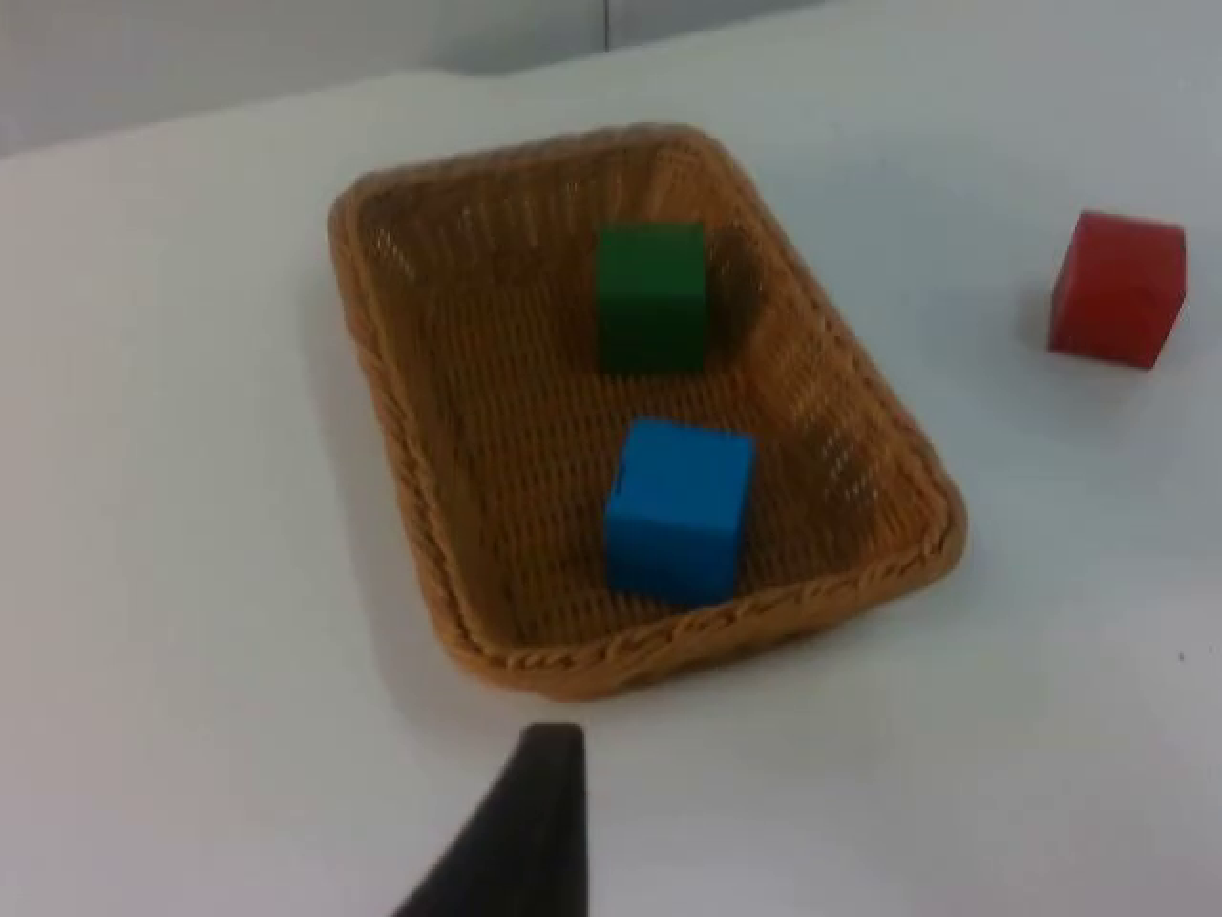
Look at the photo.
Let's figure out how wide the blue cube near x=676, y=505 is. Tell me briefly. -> The breadth of the blue cube near x=676, y=505 is about 50 mm.
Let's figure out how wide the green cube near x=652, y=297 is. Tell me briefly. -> The breadth of the green cube near x=652, y=297 is about 47 mm.
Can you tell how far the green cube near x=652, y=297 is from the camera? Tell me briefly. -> The estimated depth of the green cube near x=652, y=297 from the camera is 506 mm.
